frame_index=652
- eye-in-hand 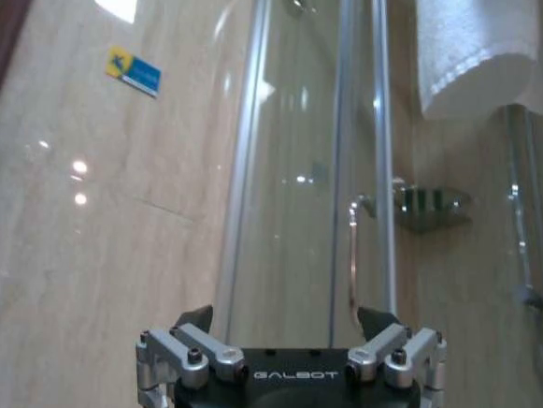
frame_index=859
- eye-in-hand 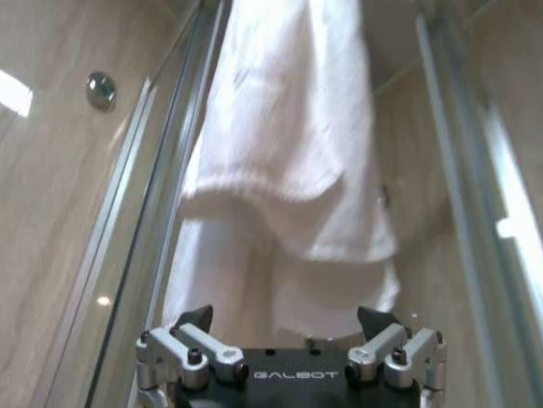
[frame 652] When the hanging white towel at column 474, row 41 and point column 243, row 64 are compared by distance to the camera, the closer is the hanging white towel at column 474, row 41.
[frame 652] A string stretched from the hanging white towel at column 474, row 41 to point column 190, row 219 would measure 0.629 meters.
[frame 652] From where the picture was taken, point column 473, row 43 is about 0.392 meters away.
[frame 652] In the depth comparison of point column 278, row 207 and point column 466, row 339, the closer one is point column 278, row 207.
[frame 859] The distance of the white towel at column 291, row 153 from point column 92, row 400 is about 0.397 meters.
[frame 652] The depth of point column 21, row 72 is 0.635 meters.
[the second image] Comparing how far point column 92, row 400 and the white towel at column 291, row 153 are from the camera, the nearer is the white towel at column 291, row 153.
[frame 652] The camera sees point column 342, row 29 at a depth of 0.586 meters.
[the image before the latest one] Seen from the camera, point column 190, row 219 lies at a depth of 0.768 meters.
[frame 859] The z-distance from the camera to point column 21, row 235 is 0.766 meters.
